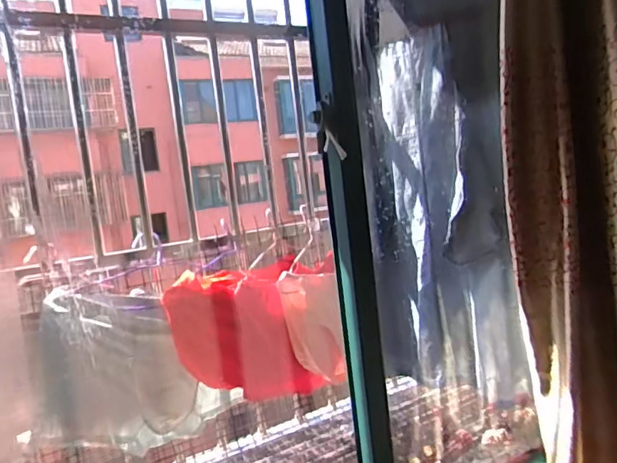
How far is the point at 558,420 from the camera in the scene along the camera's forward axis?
0.716 meters

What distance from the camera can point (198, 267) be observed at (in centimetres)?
107.9

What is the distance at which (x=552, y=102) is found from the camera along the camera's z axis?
0.633 metres

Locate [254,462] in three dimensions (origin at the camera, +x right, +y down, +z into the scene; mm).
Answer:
(-117, 501, 1071)

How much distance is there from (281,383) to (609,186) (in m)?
0.842

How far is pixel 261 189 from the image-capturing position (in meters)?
1.144

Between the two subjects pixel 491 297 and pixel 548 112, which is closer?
pixel 548 112

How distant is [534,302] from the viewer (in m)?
0.718

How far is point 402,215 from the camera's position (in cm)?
110.7

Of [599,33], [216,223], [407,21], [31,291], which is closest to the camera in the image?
[599,33]

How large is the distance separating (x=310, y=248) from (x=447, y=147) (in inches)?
16.15

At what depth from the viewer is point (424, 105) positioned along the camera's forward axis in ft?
3.251

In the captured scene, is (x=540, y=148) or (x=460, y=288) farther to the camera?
(x=460, y=288)

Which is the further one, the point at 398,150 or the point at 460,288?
the point at 398,150

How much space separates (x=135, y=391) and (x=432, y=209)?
2.274 feet

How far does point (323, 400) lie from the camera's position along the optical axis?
125.1cm

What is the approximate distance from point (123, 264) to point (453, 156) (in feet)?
2.338

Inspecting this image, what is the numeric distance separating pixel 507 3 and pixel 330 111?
11.06 inches

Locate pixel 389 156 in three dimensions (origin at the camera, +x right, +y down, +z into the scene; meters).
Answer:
(0.187, -0.175, 1.108)

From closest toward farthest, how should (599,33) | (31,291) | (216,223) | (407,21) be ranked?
1. (599,33)
2. (31,291)
3. (407,21)
4. (216,223)

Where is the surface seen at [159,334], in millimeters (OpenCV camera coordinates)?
(-289, 199, 951)

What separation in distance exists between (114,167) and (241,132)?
0.307m

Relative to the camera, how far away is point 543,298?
703mm
